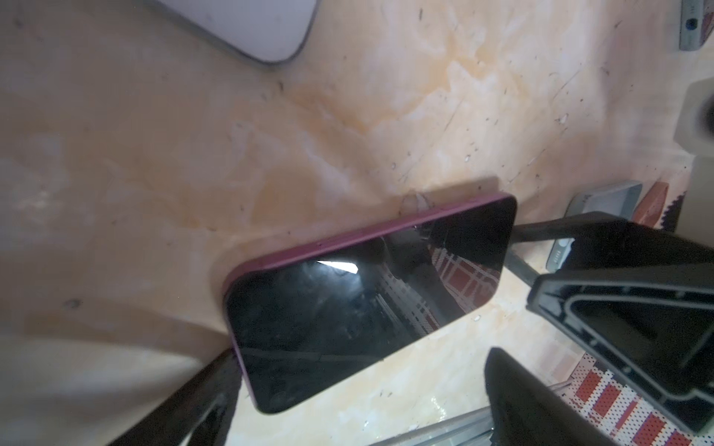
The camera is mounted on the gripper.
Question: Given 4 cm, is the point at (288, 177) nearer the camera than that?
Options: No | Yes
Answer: No

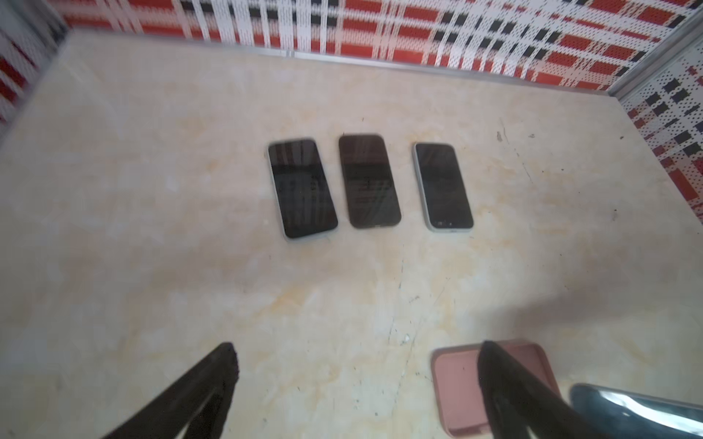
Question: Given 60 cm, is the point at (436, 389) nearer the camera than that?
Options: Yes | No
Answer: Yes

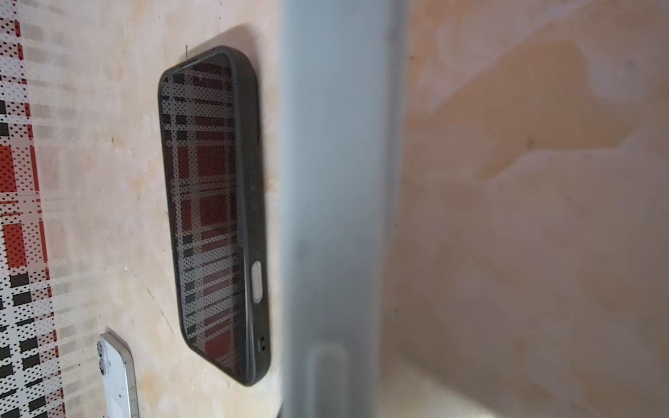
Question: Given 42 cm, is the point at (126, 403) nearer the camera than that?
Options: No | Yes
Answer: Yes

